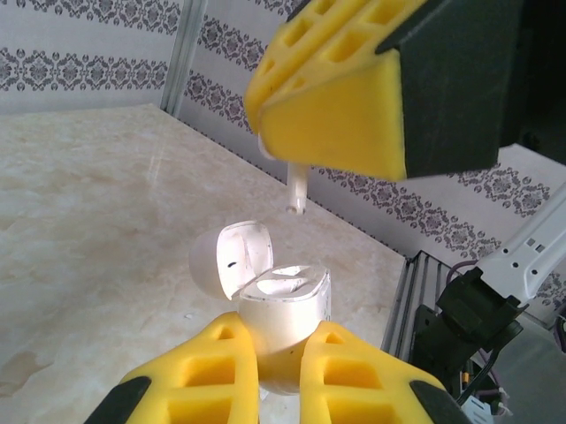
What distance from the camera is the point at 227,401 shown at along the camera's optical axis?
2.29 inches

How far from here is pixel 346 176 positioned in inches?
31.24

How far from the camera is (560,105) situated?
0.312 feet

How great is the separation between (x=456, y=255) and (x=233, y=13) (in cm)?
73.5

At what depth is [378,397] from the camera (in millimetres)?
59

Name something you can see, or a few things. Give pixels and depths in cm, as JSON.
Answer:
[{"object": "charging case", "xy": [283, 309], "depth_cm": 8.1}, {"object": "table", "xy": [88, 221], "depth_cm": 45.4}, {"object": "lid", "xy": [234, 256], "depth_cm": 9.6}, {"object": "white earbud", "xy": [298, 190], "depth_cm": 10.8}]

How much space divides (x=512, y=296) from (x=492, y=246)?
35.7cm

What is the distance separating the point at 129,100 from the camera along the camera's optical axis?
0.819 m

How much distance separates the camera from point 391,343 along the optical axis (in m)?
0.492

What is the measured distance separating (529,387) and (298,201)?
0.634m

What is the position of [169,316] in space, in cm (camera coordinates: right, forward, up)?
(-11.9, 38.3, -11.2)

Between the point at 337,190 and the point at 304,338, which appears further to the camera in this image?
the point at 337,190

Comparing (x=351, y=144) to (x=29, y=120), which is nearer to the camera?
(x=351, y=144)

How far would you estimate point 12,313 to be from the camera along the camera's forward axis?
32.0 cm

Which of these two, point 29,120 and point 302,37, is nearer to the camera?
point 302,37

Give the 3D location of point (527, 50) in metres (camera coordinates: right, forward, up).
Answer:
(0.066, 0.091, 0.044)

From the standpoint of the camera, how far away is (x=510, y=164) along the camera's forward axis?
649 mm

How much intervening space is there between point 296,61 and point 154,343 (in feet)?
1.086
